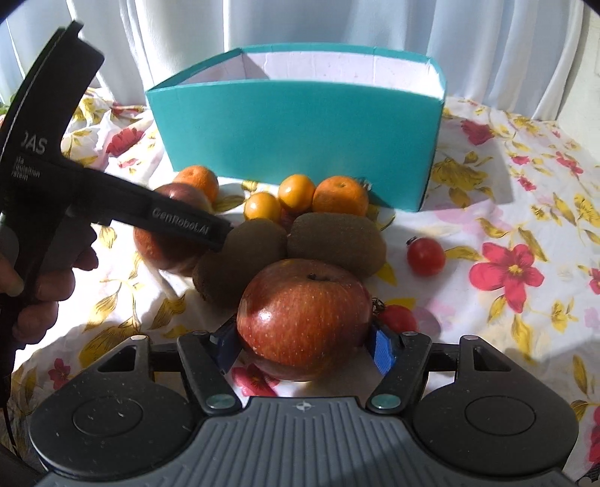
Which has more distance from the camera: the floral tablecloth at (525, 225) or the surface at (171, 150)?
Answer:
The surface at (171, 150)
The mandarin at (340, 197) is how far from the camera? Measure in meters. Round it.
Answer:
0.21 meters
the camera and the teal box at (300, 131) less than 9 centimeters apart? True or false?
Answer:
False
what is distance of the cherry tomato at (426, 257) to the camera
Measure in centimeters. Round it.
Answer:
18 centimeters
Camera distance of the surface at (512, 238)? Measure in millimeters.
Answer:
208 millimeters
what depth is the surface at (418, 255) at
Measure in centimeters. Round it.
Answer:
18 centimeters
